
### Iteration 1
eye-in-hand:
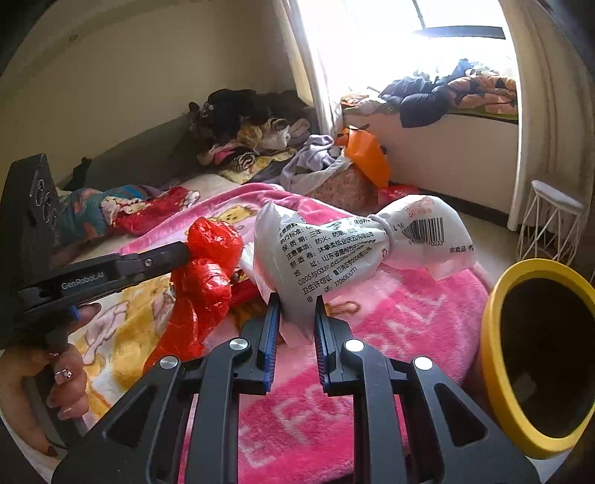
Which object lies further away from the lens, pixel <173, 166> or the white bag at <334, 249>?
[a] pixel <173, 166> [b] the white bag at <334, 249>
[a] pixel <173, 166>
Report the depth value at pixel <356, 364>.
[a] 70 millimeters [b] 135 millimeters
[a] 70 millimeters
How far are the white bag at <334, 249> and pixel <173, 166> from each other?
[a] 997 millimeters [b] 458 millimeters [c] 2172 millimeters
[c] 2172 millimeters

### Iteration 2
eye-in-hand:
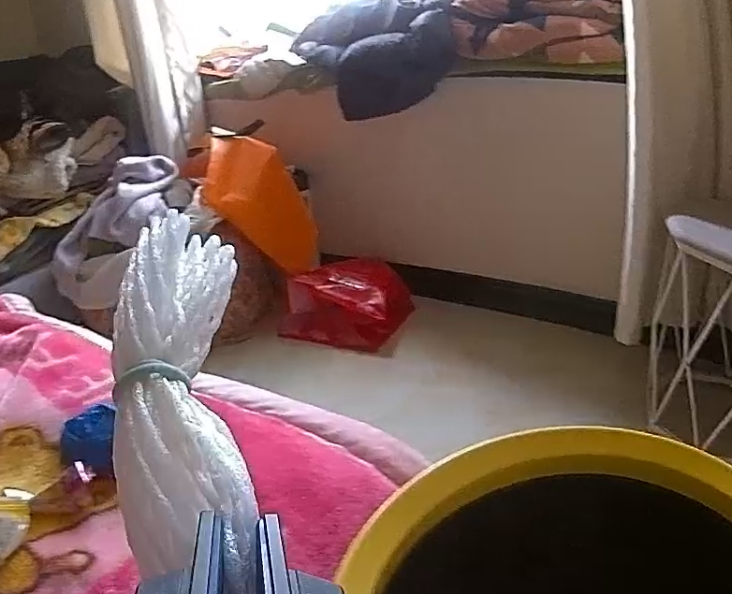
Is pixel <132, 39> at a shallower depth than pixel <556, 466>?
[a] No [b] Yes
[a] No
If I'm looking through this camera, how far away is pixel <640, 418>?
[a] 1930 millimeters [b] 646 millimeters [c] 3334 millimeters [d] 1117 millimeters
[d] 1117 millimeters
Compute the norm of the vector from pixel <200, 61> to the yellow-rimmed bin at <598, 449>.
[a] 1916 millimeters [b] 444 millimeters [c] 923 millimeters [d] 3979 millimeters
[a] 1916 millimeters

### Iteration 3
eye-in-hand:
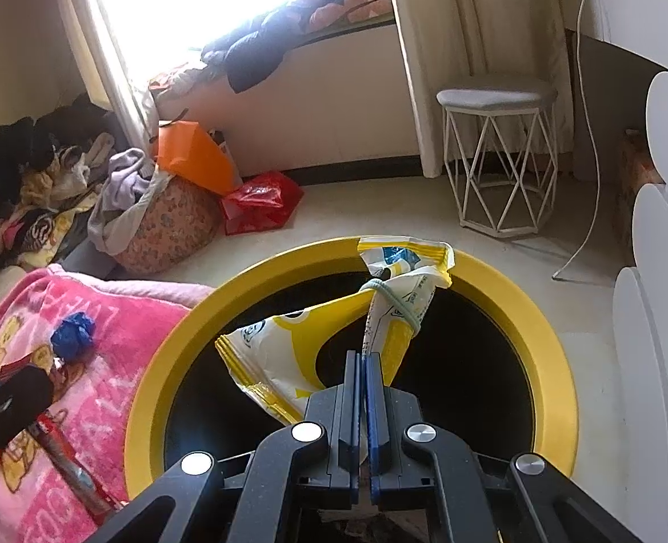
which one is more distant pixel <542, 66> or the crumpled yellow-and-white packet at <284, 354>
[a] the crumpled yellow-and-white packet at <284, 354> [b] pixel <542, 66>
[b] pixel <542, 66>
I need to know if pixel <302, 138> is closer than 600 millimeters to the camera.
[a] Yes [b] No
[b] No
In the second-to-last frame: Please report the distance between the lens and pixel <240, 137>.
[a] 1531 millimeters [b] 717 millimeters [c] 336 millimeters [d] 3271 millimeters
[a] 1531 millimeters
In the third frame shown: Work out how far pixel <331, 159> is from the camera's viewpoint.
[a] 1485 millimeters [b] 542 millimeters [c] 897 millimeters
[a] 1485 millimeters
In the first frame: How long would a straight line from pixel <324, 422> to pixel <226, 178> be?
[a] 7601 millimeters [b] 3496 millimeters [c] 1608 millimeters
[c] 1608 millimeters
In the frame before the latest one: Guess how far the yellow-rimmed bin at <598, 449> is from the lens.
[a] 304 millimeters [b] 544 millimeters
[a] 304 millimeters
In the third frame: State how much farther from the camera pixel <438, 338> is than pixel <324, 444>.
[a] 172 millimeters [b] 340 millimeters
[a] 172 millimeters
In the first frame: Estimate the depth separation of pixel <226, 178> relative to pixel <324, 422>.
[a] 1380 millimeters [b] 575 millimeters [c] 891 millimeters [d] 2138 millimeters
[a] 1380 millimeters
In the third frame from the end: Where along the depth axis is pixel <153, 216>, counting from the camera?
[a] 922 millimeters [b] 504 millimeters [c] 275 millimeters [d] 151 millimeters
[a] 922 millimeters
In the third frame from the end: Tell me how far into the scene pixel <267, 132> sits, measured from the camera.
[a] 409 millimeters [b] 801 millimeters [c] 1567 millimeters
[c] 1567 millimeters
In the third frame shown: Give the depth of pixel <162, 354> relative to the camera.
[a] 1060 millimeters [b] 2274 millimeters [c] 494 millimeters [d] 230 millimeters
[d] 230 millimeters
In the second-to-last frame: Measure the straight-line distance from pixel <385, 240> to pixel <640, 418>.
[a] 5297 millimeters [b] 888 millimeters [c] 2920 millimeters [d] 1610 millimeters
[b] 888 millimeters
